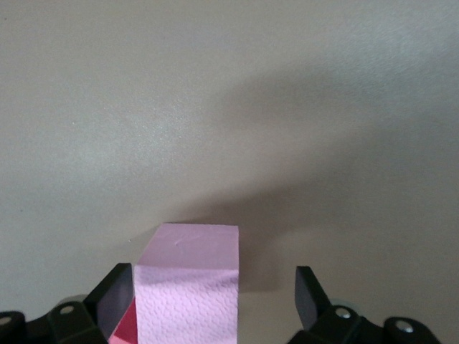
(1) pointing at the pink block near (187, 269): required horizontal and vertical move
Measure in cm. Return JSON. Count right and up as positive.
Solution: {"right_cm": -1.5, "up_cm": 1.0}
